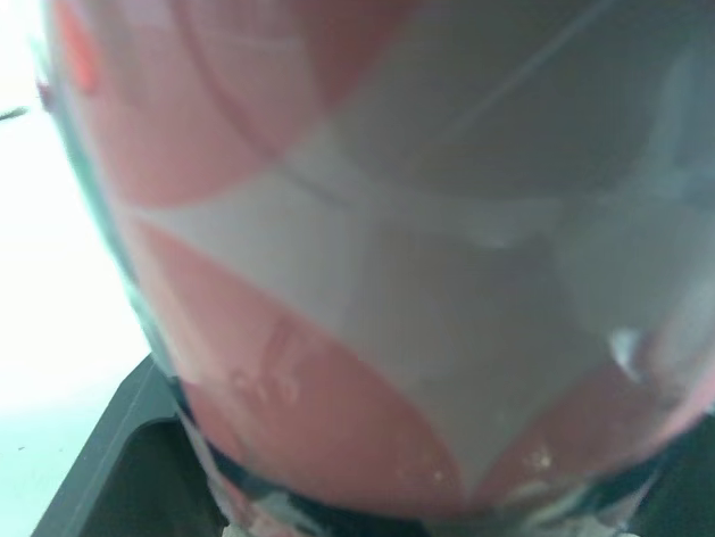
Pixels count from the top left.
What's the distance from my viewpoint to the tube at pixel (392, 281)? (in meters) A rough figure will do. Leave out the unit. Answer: 0.04
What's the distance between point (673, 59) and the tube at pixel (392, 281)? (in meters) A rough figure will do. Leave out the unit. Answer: 0.03
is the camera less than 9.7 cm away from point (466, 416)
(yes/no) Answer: yes
